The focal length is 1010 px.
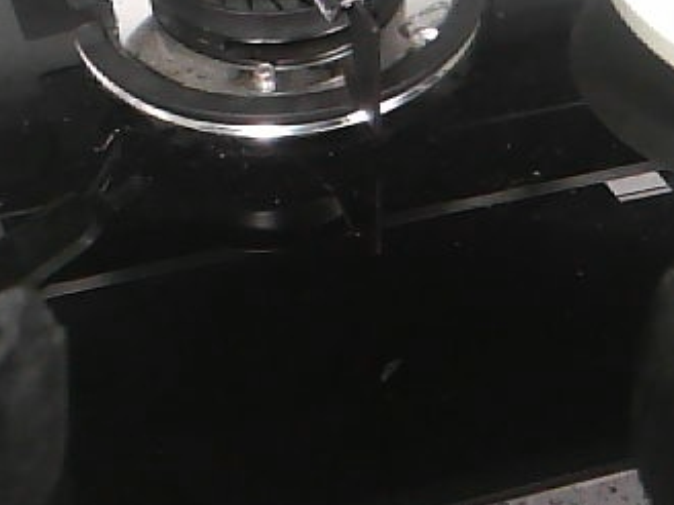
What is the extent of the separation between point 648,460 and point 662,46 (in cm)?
30.4

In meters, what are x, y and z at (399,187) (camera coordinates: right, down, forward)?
(0.023, -0.023, 0.365)

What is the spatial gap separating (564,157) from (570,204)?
2.3 centimetres

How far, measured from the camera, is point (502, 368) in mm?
317

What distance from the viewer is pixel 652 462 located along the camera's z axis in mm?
106

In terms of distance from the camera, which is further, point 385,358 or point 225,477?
point 385,358

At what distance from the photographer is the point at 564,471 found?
0.972ft

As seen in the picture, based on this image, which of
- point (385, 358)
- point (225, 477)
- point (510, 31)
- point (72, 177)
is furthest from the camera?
point (510, 31)

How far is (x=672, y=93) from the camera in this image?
1.278 feet

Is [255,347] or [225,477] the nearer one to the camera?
[225,477]

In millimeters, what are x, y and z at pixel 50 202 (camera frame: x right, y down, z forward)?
(-103, -19, 369)

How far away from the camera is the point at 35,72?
412 millimetres

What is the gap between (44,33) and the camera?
402mm

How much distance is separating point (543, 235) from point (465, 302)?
0.132 feet

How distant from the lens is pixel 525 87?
1.295 ft

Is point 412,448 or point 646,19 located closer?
point 412,448

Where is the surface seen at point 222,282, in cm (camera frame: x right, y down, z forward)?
(-3.8, 1.0, 34.3)

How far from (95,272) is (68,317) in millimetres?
19

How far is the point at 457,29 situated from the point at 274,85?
0.081 meters

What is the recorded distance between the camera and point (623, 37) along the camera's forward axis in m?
0.411

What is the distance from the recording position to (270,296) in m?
0.338

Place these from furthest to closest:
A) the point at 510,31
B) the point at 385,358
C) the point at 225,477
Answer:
the point at 510,31
the point at 385,358
the point at 225,477

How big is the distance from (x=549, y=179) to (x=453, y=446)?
0.112 m
